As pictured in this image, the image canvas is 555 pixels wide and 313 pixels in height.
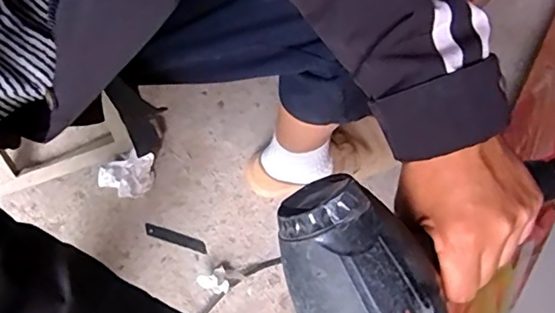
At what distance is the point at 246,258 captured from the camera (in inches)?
30.70

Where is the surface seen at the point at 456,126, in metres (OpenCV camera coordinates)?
(0.110, -0.018, 0.327)

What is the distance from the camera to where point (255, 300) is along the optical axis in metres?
0.770

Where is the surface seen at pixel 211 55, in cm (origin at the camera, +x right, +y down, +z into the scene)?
(-5.8, -8.9, 46.6)

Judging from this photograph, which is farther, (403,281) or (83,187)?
(83,187)

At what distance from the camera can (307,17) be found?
39.6 centimetres

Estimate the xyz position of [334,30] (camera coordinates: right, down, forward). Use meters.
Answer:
(0.040, -0.089, 0.377)

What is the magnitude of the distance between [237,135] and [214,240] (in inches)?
6.50

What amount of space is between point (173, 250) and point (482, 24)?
579 millimetres

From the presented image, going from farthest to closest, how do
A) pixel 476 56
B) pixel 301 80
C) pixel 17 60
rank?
pixel 301 80
pixel 476 56
pixel 17 60

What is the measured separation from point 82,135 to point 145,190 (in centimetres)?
12.9

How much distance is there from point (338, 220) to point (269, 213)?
0.502m

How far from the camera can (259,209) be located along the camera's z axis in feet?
2.617

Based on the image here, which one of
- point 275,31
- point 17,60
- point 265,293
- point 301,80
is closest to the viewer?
point 17,60

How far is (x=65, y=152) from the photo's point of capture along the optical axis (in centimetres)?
77.7

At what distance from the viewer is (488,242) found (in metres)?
0.321

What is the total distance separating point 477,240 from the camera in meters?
0.320

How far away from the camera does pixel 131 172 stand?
776 mm

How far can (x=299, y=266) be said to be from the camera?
12.06 inches

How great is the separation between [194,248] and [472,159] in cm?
53.6

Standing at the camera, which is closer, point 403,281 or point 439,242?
point 403,281

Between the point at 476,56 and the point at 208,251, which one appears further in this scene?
the point at 208,251

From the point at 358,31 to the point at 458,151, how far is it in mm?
104
